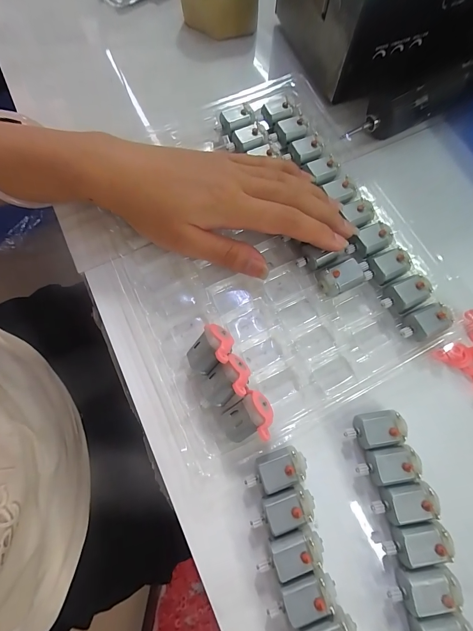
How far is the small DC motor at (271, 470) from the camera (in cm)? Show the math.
Opposite edges: (244, 484), (305, 460)
True size ≈ 3.7 cm
Size in pixels = sqrt((305 - 244)^2 + (484 - 460)^2) = 66 px
Focal length ≈ 300 px
Depth = focal length * true size / size in pixels = 300 * 3.7 / 66 = 16.8 cm
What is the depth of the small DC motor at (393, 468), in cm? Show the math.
Opposite edges: (356, 472), (420, 460)
True size ≈ 3.8 cm
Size in pixels = sqrt((420 - 356)^2 + (472 - 460)^2) = 65 px
Depth = focal length * true size / size in pixels = 300 * 3.8 / 65 = 17.5 cm
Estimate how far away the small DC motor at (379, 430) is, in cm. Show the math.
Opposite edges: (344, 435), (407, 425)
True size ≈ 3.8 cm
Size in pixels = sqrt((407 - 344)^2 + (435 - 425)^2) = 64 px
Depth = focal length * true size / size in pixels = 300 * 3.8 / 64 = 17.8 cm
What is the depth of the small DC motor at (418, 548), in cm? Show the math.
Opposite edges: (384, 551), (452, 540)
True size ≈ 3.7 cm
Size in pixels = sqrt((452 - 384)^2 + (551 - 540)^2) = 69 px
Depth = focal length * true size / size in pixels = 300 * 3.7 / 69 = 16.1 cm
